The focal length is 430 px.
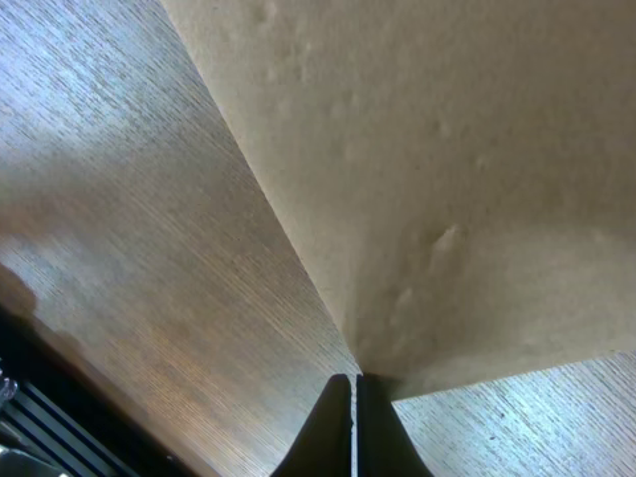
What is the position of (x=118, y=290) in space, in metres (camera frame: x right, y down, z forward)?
(-0.115, 0.030, 0.258)

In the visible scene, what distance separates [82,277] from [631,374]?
0.29 m

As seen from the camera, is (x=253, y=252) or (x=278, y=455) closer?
(x=253, y=252)

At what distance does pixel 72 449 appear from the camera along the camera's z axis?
300 millimetres

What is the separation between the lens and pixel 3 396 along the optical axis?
296mm

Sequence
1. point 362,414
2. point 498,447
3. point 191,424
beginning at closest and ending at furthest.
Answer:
point 362,414
point 498,447
point 191,424

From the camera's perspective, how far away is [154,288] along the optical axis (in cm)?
24.8

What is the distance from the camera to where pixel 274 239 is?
0.21 m

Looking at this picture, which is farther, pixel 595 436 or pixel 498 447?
pixel 498 447

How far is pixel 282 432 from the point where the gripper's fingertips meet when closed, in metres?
0.18

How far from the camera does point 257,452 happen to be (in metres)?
0.27

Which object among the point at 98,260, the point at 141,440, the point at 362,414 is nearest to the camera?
the point at 362,414

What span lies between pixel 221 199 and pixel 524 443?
189 millimetres

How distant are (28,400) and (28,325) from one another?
1.94 inches

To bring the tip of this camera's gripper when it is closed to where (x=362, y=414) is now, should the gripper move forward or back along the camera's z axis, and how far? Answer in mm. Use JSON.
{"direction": "back", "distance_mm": 22}

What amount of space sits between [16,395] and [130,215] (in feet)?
0.54

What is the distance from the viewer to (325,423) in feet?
0.23

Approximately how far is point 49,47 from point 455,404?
261 millimetres

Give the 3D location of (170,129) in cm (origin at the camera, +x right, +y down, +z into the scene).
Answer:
(-6.9, -5.1, 20.7)

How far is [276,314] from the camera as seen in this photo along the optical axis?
0.23m

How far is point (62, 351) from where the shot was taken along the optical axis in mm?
298

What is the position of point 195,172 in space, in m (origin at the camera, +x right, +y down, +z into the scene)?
(-0.058, -0.031, 0.211)

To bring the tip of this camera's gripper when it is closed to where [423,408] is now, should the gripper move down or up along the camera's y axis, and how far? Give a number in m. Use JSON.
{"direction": "down", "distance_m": 0.052}

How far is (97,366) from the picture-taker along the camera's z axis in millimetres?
291

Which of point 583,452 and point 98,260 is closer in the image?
point 583,452

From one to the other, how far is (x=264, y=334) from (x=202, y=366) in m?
0.05

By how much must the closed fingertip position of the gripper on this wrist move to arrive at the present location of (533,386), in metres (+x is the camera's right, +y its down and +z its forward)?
(0.091, 0.033, 0.094)
